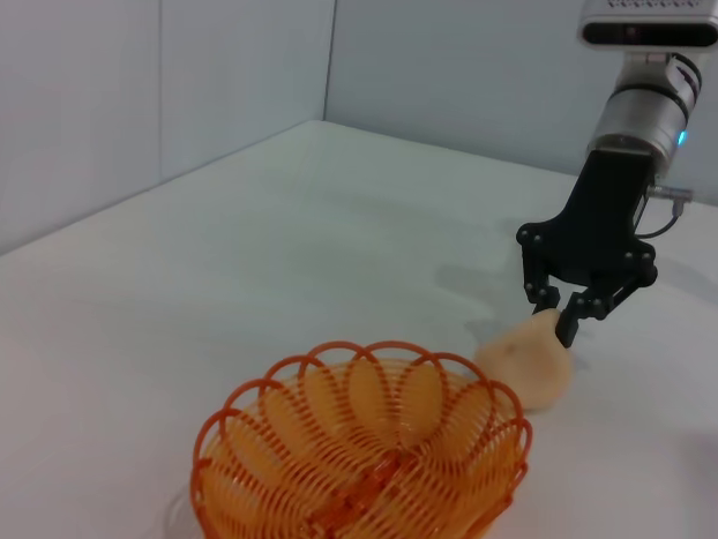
Relative to the camera, is the spot at pixel <311, 459> farther off than the spot at pixel <90, 42>?
no
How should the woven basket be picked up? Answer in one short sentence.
Grip it gently by its looped rim and keep it level.
Looking at this photo, is the spot at pixel <200, 503> or the spot at <525, 362> farther from where the picture was taken?
spot at <525, 362>
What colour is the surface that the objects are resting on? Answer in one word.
White
Please verify whether the lens is less than 20 cm from the spot at pixel <487, 436>.
no
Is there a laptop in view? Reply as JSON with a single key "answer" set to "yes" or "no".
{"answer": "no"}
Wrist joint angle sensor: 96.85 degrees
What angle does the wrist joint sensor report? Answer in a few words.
96.85 degrees
